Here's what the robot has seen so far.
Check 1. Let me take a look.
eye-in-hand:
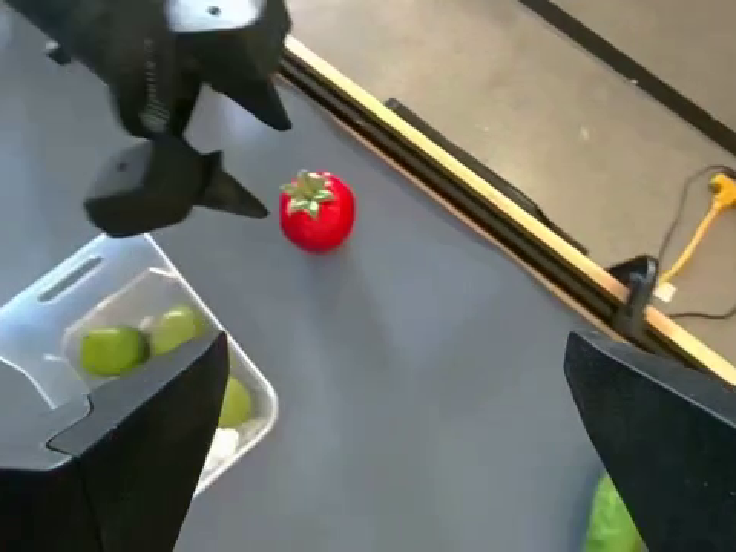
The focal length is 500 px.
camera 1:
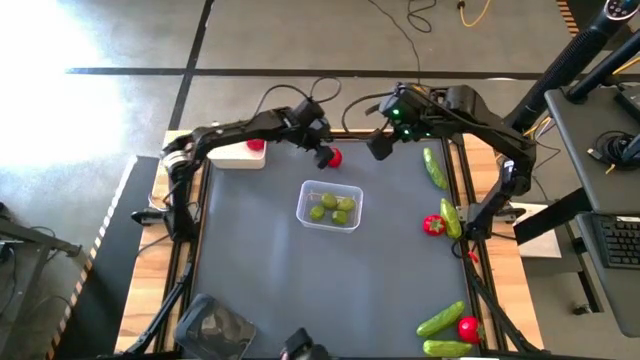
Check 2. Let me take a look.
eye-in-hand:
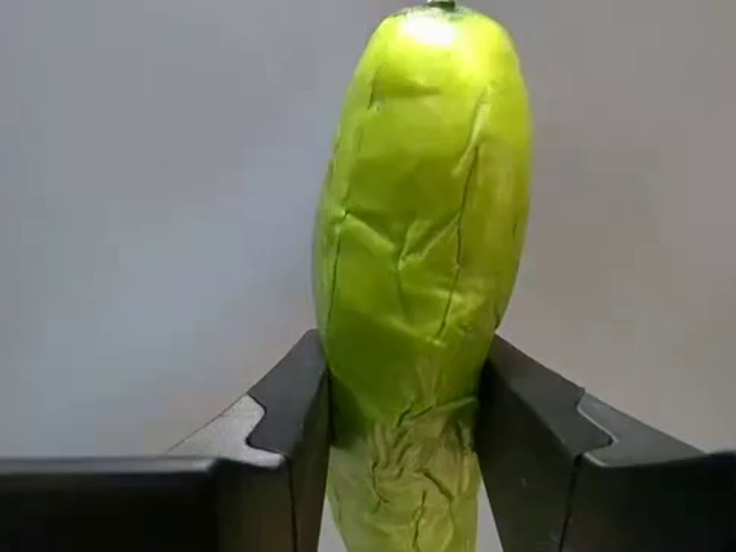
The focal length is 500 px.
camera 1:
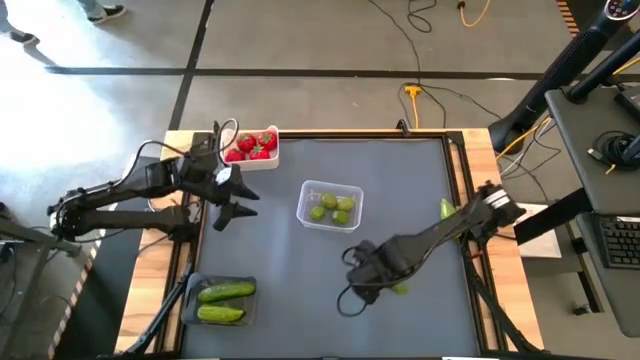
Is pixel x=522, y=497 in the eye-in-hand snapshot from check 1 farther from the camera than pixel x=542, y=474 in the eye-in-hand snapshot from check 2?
Yes.

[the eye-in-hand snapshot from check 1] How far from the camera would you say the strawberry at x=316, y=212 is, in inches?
16 inches.

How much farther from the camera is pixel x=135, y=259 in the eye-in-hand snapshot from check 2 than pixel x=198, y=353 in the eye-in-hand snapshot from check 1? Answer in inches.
5 inches.

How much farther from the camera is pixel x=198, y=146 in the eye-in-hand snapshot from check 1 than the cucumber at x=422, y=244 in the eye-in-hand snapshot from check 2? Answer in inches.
16 inches.

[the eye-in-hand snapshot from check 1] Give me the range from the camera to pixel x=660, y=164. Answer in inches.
58 inches.

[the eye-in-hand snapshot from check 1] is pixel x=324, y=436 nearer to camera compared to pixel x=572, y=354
No.

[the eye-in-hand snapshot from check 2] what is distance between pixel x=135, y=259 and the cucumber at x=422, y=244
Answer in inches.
7 inches.

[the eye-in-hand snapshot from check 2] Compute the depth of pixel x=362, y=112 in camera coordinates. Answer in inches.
3 inches.

